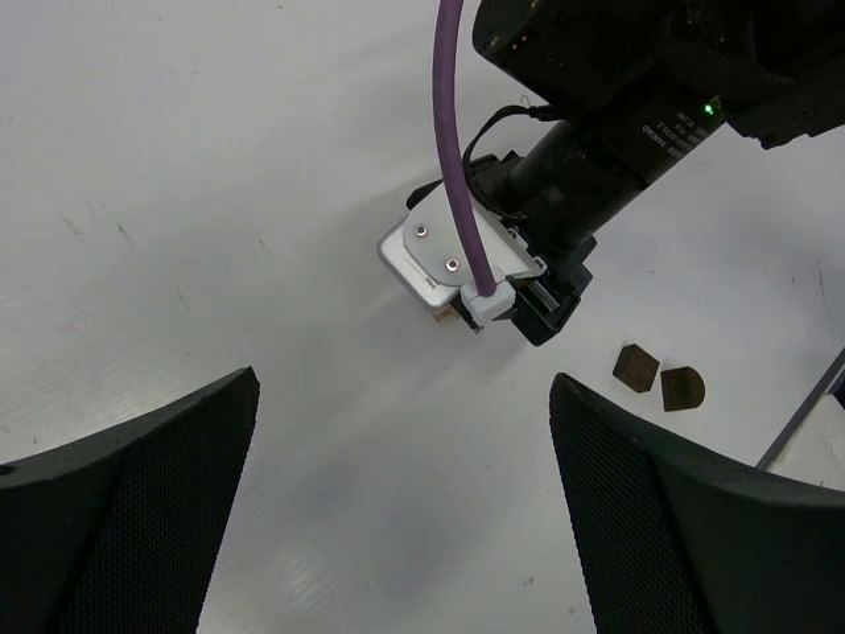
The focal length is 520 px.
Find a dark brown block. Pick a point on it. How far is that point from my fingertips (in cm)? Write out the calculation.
Where the fingertips would meet: at (400, 381), depth ≈ 14.9 cm
Dark brown block: at (635, 369), depth ≈ 42.5 cm
Forward = object depth - fingertip depth = 42.5 - 14.9 = 27.6 cm
Right of the fingertips ≈ 18.4 cm
Down from the fingertips ≈ 2.3 cm
Straight-line distance = √(forward² + right² + down²) = √(27.6² + 18.4² + 2.3²) = 33.3 cm
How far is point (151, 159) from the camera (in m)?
0.347
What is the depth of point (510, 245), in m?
0.238
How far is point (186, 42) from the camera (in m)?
0.377
